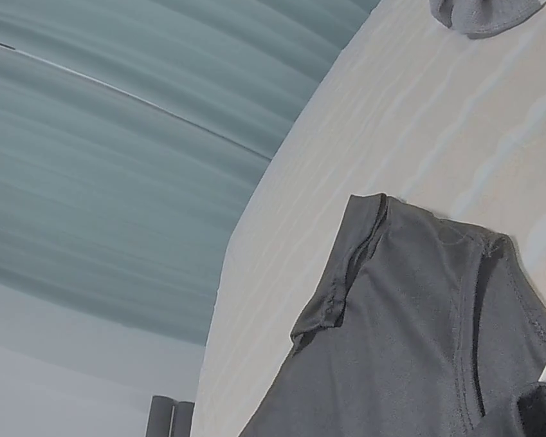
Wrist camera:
what is distance of the surface at column 507, row 22 to the camera
(Unit: centimetres) 24.6
Taking the surface at column 354, row 280 as the closer one, how much farther is the surface at column 256, row 69? (Unit: centimetres) 118.8
Of the surface at column 312, row 102 and the surface at column 397, row 49, is the latter farther from the camera? Yes or no? No
